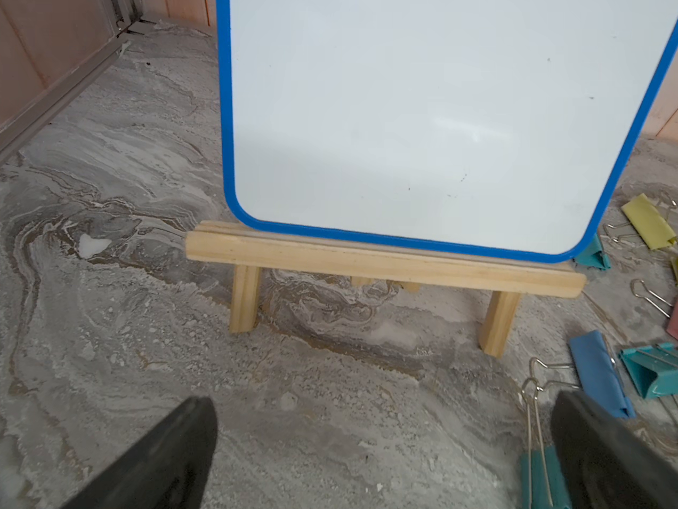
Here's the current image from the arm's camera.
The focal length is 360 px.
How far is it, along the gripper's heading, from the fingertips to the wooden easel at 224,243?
In the pointing direction, the distance still to close between the jaws and the wooden easel at 224,243 is 9.3 cm.
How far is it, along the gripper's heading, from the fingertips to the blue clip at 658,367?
The blue clip at 658,367 lies ahead of the gripper tips, along the gripper axis, by 12.2 cm.
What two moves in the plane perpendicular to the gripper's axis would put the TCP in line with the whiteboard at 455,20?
The in-plane displacement from the gripper axis to the whiteboard at 455,20 amounts to 3.2 cm right and 8.3 cm up.
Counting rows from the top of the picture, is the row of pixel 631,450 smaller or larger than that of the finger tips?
The row number is larger for pixel 631,450.
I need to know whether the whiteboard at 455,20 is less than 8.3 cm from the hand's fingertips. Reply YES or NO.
NO.
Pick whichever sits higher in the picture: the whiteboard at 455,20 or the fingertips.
In the picture, the whiteboard at 455,20 appears higher than the fingertips.
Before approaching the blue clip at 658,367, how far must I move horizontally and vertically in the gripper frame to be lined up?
The in-plane displacement from the gripper axis to the blue clip at 658,367 amounts to 20.2 cm right and 13.3 cm down.
